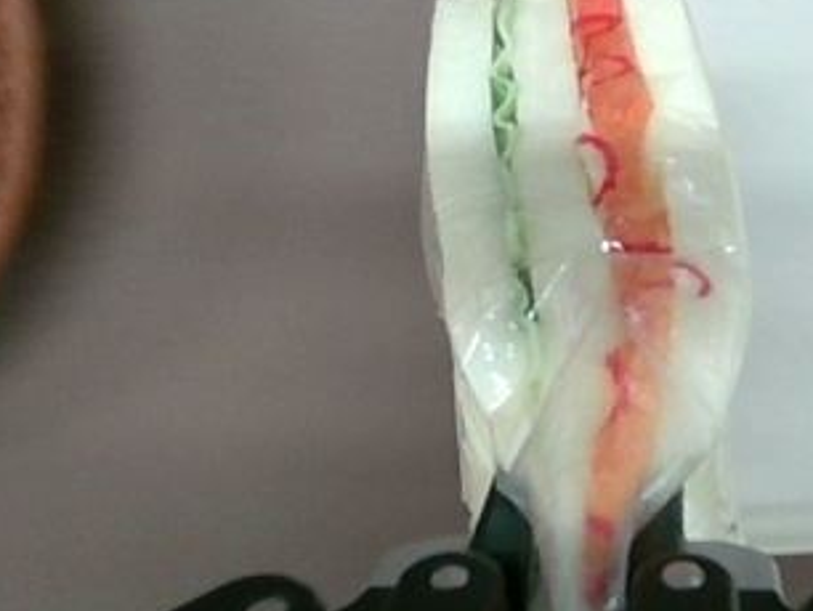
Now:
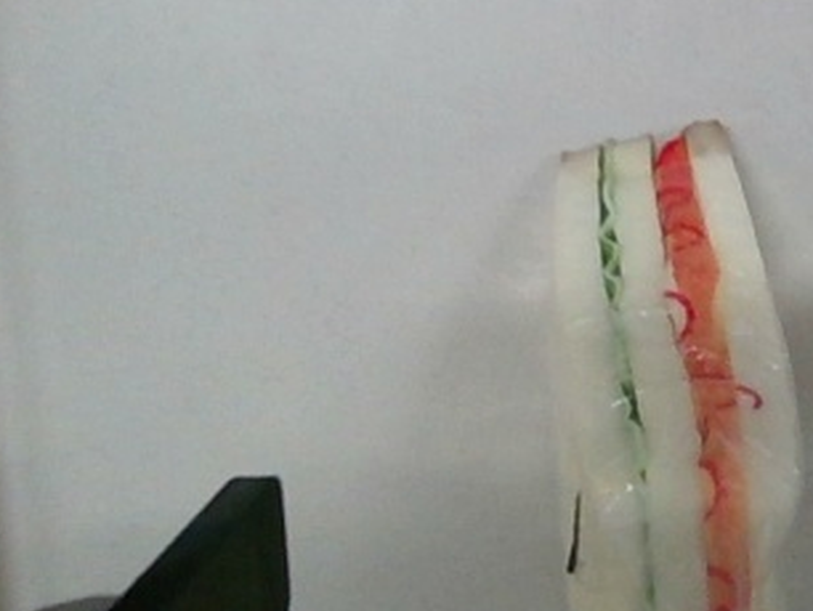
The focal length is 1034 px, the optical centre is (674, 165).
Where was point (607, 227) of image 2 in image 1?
moved
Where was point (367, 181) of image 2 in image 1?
[780, 132]
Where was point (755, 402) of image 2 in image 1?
moved
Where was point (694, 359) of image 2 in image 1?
moved
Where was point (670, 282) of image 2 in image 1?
moved
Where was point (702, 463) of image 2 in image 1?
moved
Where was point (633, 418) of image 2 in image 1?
moved
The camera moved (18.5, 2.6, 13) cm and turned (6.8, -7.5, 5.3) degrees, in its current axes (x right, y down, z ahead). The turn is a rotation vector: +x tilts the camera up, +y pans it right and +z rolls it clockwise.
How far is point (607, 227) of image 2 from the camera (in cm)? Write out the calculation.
Same point in image 1: it moved, so can't triangulate
Estimated depth ≈ 26.3 cm
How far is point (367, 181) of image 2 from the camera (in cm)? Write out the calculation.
Same point in image 1: (780, 132)
Lens distortion: small
With the camera's turn undone = (780, 132) rotated by (-6.8, 7.5, -5.3) degrees = (922, 239)
Shift in x = 922 - 367 = 555 px
Pixels from centre = 922 - 674 = 248 px
Depth = (focal length · move right - pixels from centre · move ahead) / shift = (1034 · 18.5 - 248 · 13) / 555 = (19129 - 3224) / 555 = 15905 / 555 = 28.7 cm
